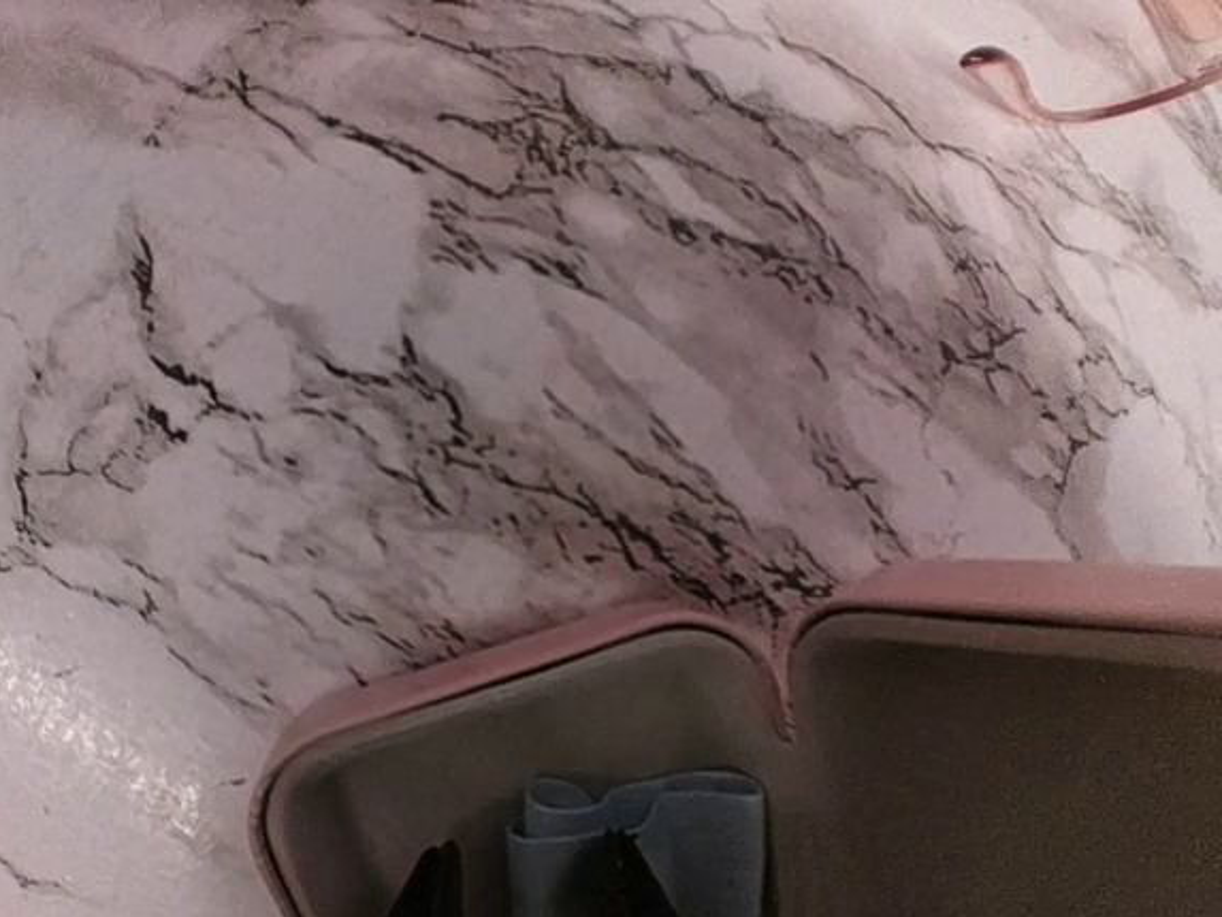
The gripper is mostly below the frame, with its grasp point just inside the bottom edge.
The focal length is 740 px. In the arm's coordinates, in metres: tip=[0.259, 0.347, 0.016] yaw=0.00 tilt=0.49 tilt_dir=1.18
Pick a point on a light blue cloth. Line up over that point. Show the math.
Light blue cloth: at (698, 826)
Going straight down, the gripper lands at: (530, 880)
Offset right in the picture ≈ 0.022 m
Offset up in the picture ≈ 0.008 m
Picture right, in the arm's axes = (cos(yaw), sin(yaw)) = (cos(0.00), sin(0.00)) = (1.000, 0.000)
Picture up, in the arm's axes = (-sin(yaw), cos(yaw)) = (0.000, 1.000)
Move = offset right × picture right + offset up × picture up = 0.022 × (1.000, 0.000) + 0.008 × (0.000, 1.000) = (0.022, 0.008) m
New position = tip + move = (0.259, 0.347) + (0.022, 0.008) = (0.281, 0.355) m
Length of the move = √(0.022² + 0.008²) = 0.023 m
Already lined up (within 0.02 m)? 0.023 ≥ 0.02, so no
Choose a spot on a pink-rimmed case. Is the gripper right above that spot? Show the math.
Pink-rimmed case: at (988, 766)
Going straight down, the gripper lands at: (530, 880)
Offset right in the picture ≈ 0.042 m
Offset up in the picture ≈ 0.023 m
Picture right, in the arm's axes = (cos(yaw), sin(yaw)) = (cos(0.00), sin(0.00)) = (1.000, 0.000)
Picture up, in the arm's axes = (-sin(yaw), cos(yaw)) = (0.000, 1.000)
Move = offset right × picture right + offset up × picture up = 0.042 × (1.000, 0.000) + 0.023 × (0.000, 1.000) = (0.042, 0.023) m
New position = tip + move = (0.259, 0.347) + (0.042, 0.023) = (0.301, 0.370) m
Length of the move = √(0.042² + 0.023²) = 0.048 m
Lined up (within 0.02 m)? 0.048 ≥ 0.02, so no
